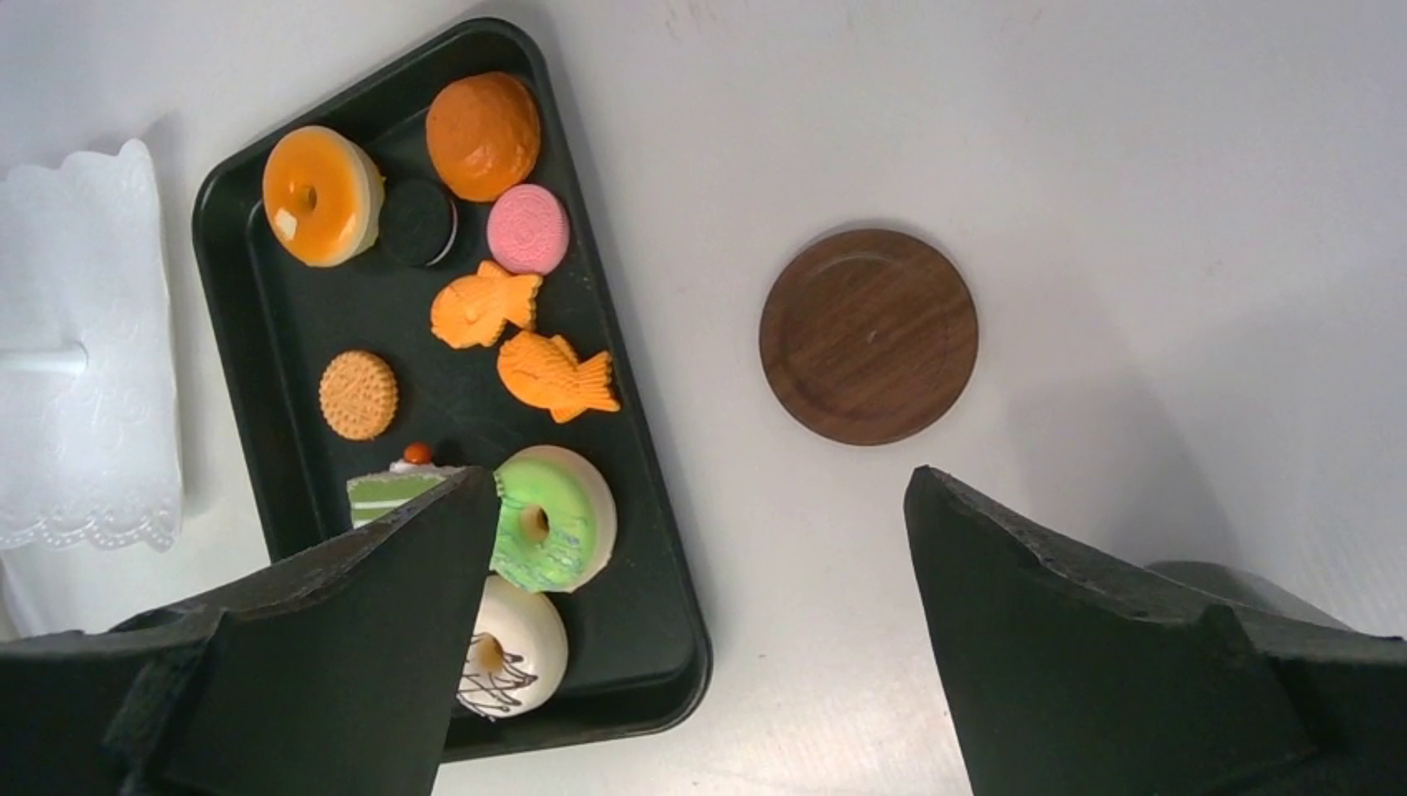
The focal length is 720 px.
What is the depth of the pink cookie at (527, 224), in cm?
35.2
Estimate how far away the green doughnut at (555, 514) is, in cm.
33.2
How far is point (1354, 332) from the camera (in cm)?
24.5
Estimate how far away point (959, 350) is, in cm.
28.4
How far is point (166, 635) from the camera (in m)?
0.06
